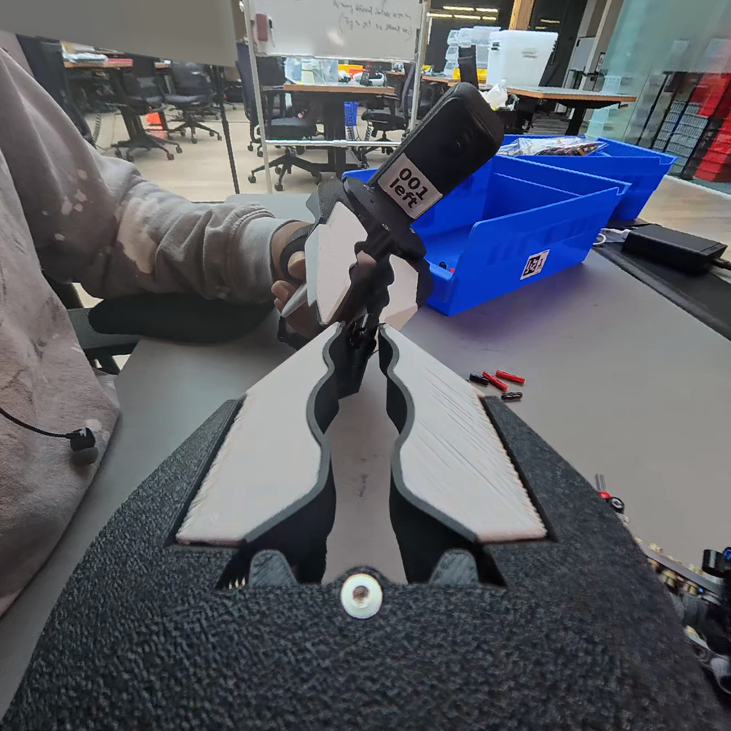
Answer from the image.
Of point (179, 331) and point (505, 473), the lower depth value goes to point (505, 473).
From the lens, point (262, 494) is about 71 mm away.
With point (0, 426) set to zero depth, point (413, 46) sits at 1832 mm.
Point (693, 484) and point (413, 46) sit about 2575 mm from each other.
